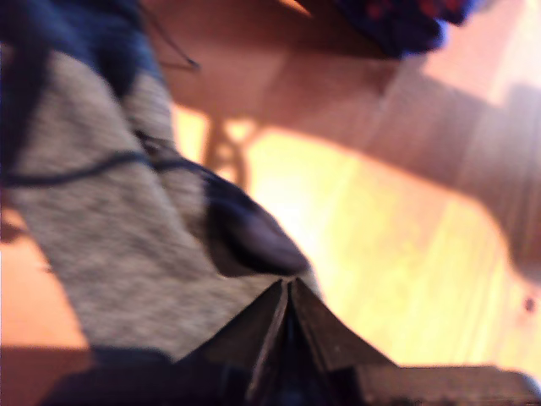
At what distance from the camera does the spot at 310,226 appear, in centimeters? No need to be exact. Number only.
15
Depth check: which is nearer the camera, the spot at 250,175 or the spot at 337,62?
spot at 250,175
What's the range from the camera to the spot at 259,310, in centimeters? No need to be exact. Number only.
11
